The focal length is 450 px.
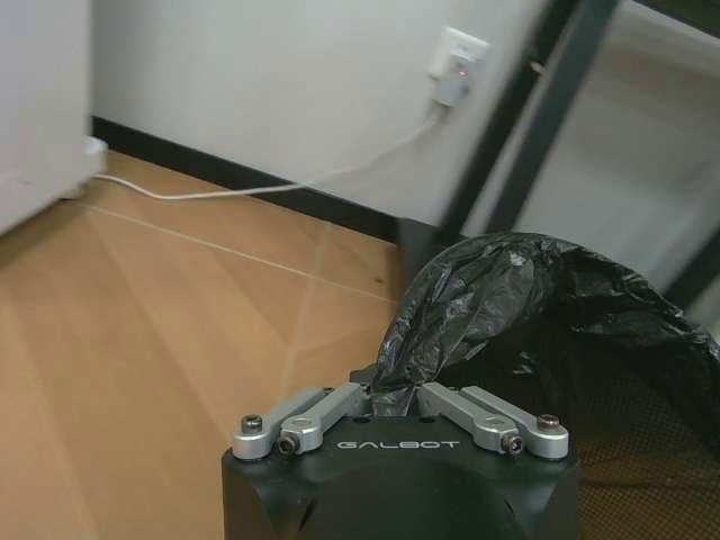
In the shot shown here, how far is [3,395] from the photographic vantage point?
43.1cm

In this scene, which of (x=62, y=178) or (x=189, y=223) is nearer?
(x=62, y=178)

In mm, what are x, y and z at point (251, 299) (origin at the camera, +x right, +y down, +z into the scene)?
(-170, 34, 678)

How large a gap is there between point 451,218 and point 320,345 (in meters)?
0.36

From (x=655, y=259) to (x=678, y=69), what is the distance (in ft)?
1.32

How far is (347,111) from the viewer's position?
2.818 ft

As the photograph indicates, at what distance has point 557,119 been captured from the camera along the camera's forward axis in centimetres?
57.3

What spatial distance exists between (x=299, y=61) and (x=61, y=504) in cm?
75.4

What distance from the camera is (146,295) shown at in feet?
2.00

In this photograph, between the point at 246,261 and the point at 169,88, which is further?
the point at 169,88

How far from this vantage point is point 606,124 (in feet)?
2.78

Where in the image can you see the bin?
[586, 339]

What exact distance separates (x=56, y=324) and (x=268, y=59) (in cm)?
58.0

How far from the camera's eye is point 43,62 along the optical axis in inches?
20.19

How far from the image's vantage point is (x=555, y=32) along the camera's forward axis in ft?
2.12

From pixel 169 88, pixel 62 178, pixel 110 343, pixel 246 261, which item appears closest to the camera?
pixel 110 343

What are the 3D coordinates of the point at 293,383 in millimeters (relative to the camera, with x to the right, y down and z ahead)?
(-89, 135, 569)

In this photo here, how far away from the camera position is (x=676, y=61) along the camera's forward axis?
78.4 centimetres
